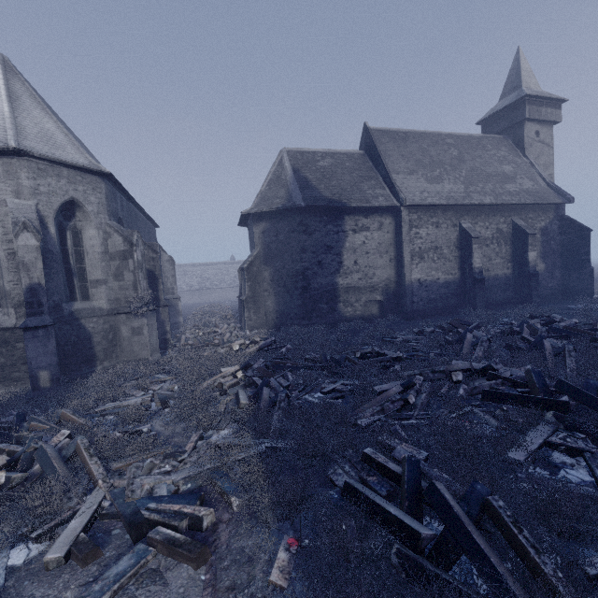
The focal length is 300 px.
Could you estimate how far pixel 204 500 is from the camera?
4145 millimetres

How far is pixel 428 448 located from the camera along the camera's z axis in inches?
180

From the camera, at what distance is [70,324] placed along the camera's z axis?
10125mm

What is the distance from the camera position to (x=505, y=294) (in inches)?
792

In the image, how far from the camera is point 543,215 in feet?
68.1

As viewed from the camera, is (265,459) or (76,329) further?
(76,329)

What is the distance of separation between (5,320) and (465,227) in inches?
871

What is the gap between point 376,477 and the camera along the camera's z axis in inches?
155

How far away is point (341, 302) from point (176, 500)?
14510 millimetres

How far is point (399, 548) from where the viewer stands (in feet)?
9.46

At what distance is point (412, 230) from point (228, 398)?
15104 mm

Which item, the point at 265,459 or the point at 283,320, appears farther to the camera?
the point at 283,320

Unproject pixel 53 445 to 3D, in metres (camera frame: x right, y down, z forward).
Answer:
(-4.42, 2.63, 5.38)

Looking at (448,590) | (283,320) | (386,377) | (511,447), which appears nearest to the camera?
(448,590)

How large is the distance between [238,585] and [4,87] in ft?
51.8

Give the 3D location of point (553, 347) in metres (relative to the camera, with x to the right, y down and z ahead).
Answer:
(7.63, 1.44, 8.96)

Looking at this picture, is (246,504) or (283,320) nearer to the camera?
(246,504)

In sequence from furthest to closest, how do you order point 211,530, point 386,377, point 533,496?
point 386,377 > point 211,530 > point 533,496

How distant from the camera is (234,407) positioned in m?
6.54

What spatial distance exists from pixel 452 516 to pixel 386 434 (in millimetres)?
1796

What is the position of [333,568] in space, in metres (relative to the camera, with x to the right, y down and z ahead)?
(0.32, 2.56, 2.83)

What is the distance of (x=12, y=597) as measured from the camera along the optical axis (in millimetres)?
3057

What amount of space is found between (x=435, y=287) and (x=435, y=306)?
4.02 feet
